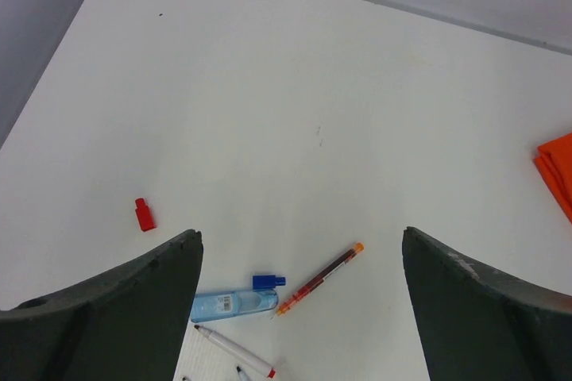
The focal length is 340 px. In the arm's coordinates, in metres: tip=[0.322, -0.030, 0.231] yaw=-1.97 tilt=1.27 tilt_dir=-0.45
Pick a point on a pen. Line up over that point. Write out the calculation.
Pen: at (240, 353)
Where the gripper would land: (271, 289)
Gap right in the image ~ -0.027 m
Gap up in the image ~ -0.059 m
Image right, in the arm's axes = (cos(yaw), sin(yaw)) = (cos(-1.97), sin(-1.97)) = (-0.389, -0.921)
Image up, in the arm's axes = (-sin(yaw), cos(yaw)) = (0.921, -0.389)
Move = gap right * image right + gap up * image up = -0.027 * (-0.389, -0.921) + (-0.059) * (0.921, -0.389) = (-0.044, 0.048) m
Target = tip + move = (0.322, -0.030) + (-0.044, 0.048) = (0.278, 0.018) m
Length of the move = sqrt((-0.044)**2 + 0.048**2) = 0.065 m
Lined up already (within 0.02 m)? 0.065 >= 0.02, so no
